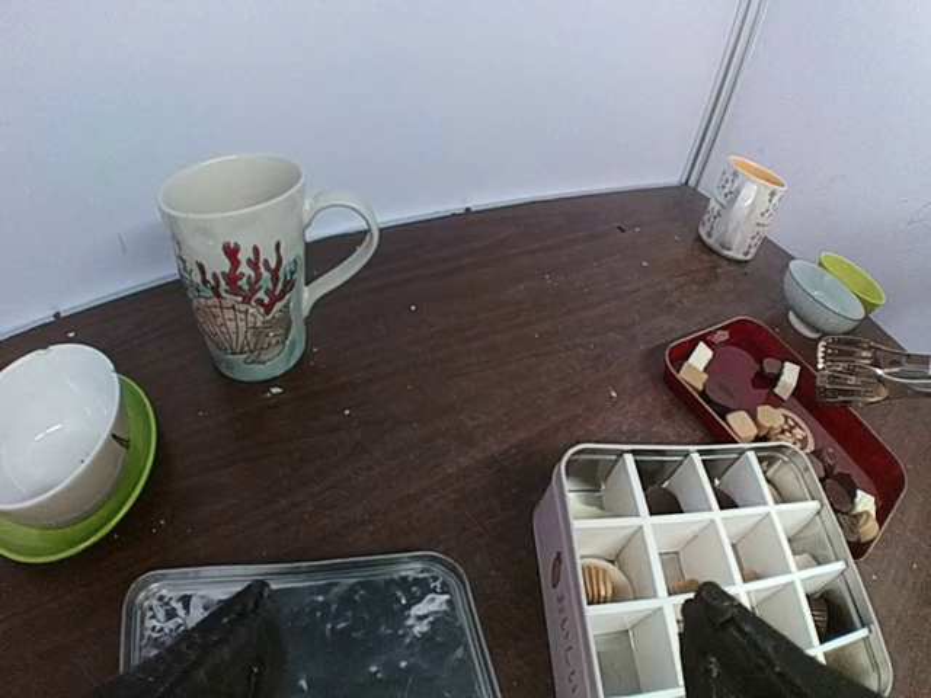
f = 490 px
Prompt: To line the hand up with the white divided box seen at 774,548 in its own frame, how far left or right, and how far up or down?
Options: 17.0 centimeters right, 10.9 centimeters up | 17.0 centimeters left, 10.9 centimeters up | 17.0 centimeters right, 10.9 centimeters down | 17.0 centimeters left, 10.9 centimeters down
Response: 17.0 centimeters right, 10.9 centimeters down

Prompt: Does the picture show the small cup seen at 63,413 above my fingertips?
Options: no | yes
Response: yes

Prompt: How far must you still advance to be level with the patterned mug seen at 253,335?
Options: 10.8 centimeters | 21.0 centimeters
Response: 21.0 centimeters

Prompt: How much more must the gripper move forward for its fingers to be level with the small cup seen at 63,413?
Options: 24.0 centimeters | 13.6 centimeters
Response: 13.6 centimeters

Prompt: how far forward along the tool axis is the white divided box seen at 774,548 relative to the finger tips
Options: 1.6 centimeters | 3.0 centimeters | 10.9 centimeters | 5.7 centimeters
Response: 10.9 centimeters

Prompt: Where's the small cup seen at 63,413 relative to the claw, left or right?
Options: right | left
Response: left

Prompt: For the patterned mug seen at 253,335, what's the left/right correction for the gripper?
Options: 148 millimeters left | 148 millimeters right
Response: 148 millimeters left

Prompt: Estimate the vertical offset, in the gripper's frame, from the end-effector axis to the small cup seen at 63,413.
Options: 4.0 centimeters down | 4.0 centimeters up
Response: 4.0 centimeters down

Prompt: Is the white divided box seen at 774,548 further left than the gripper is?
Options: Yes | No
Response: No

